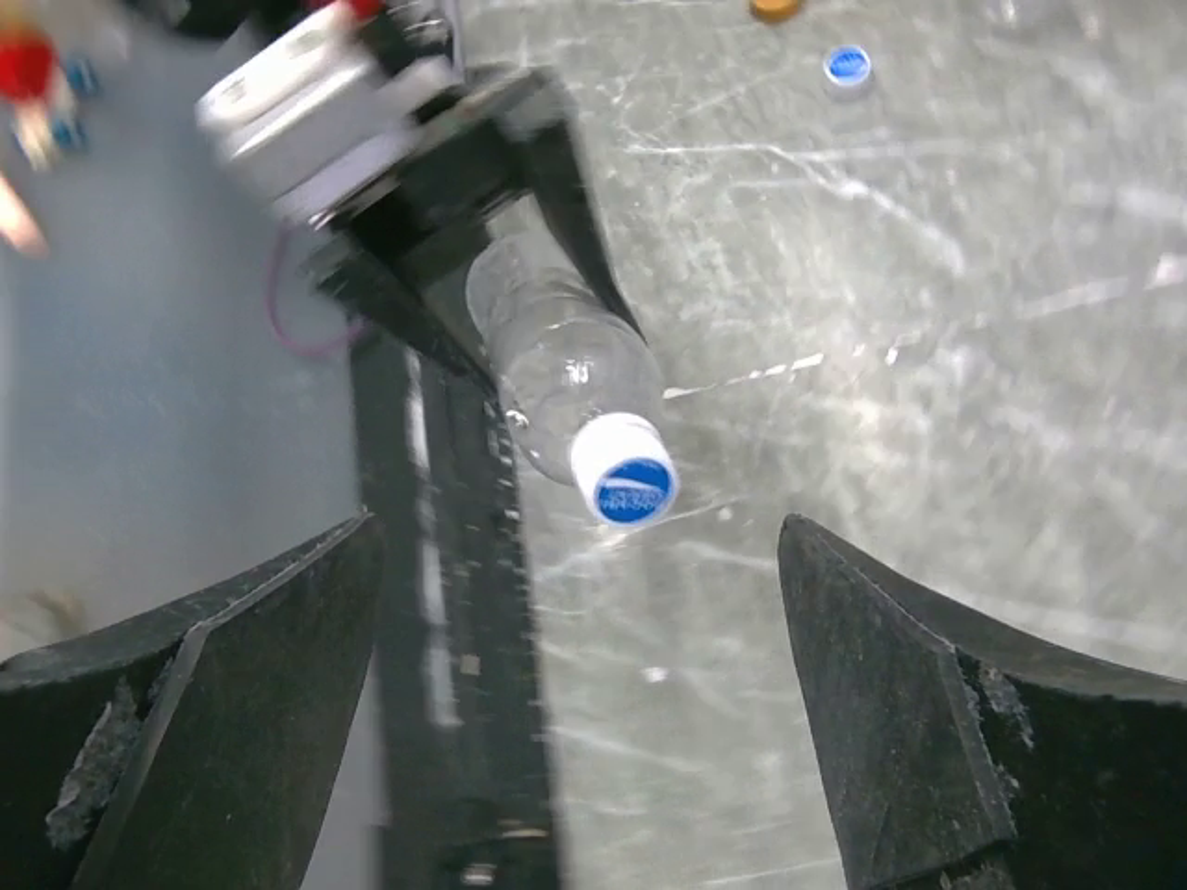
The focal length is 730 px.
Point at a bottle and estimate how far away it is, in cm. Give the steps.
Position in the image: (575, 369)
Edges: (503, 404), (652, 354)
Apparent span = √((652 − 503)² + (404 − 354)²) = 157 px
Physical span ≈ 5.9 cm
Depth = focal length × physical span / apparent span = 730 × 5.9 / 157 = 27.4 cm
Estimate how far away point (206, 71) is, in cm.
68.0
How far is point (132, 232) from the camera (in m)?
0.654
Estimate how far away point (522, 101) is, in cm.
23.1
